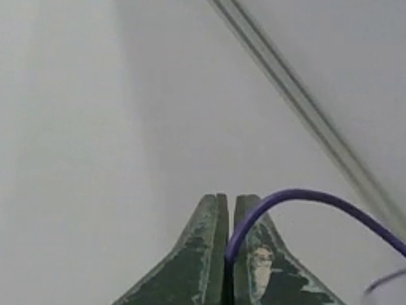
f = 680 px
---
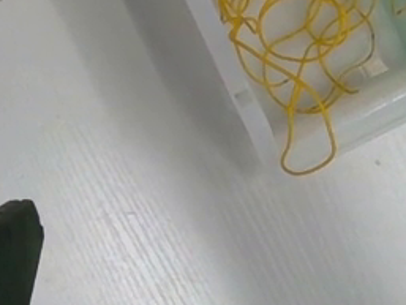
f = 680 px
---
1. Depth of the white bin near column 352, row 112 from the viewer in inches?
14.0 inches
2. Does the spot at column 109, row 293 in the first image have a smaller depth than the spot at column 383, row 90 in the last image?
No
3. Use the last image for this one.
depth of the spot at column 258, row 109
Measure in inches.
12.6 inches
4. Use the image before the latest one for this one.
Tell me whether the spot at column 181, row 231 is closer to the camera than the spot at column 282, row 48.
Yes
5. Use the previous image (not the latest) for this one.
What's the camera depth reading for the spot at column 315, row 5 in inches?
37.1 inches
